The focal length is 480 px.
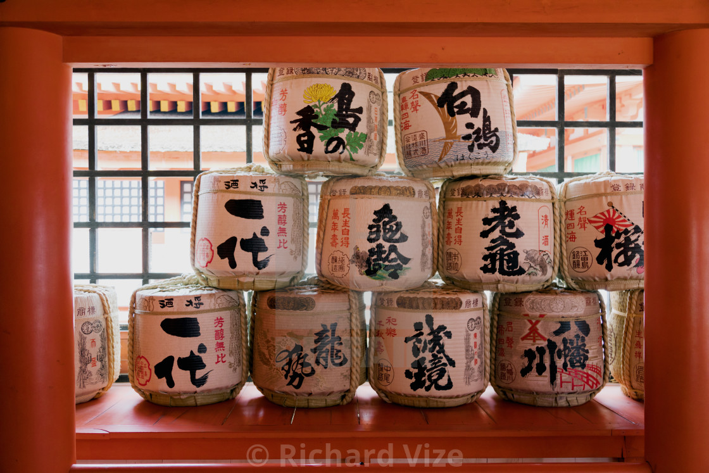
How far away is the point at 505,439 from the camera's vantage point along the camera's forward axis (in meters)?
1.37

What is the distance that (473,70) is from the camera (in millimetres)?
1543

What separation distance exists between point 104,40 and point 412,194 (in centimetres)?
90

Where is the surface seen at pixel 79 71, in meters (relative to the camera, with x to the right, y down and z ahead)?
(-0.63, -0.38, 1.09)

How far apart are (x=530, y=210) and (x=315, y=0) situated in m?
0.94

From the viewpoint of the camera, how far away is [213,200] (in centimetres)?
147

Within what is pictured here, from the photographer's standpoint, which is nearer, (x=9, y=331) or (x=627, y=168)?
(x=9, y=331)

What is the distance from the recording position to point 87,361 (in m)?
1.54

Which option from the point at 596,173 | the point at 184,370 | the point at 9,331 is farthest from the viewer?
the point at 596,173

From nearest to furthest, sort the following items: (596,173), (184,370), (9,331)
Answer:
(9,331) → (184,370) → (596,173)

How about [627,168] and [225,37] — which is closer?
[225,37]

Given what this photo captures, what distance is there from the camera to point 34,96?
2.88ft

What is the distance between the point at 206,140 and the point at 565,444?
164 centimetres

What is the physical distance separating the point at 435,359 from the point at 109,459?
0.99 meters

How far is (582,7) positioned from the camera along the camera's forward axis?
884 mm

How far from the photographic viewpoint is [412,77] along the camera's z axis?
63.0 inches

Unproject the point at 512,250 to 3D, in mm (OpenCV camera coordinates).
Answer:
(488, 43, 1471)

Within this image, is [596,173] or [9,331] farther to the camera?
[596,173]

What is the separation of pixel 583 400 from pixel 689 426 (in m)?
0.66

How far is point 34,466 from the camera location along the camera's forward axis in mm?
888

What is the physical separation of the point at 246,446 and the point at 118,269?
0.97 metres

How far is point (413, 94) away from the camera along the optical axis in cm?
159

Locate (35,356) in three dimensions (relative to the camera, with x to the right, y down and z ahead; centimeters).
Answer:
(-59, 22, 89)
